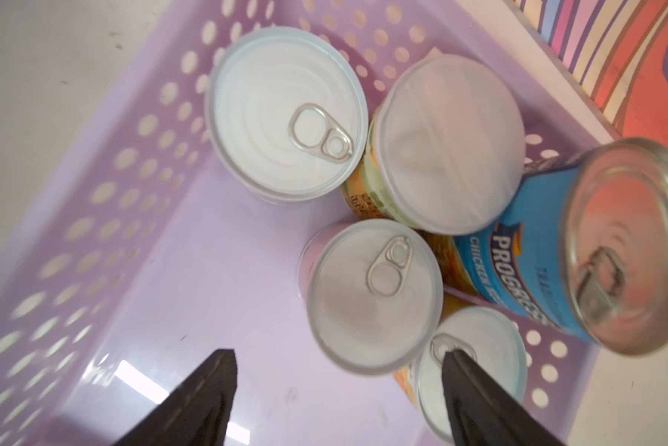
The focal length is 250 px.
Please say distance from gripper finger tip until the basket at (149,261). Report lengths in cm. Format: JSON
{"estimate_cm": 13.9}
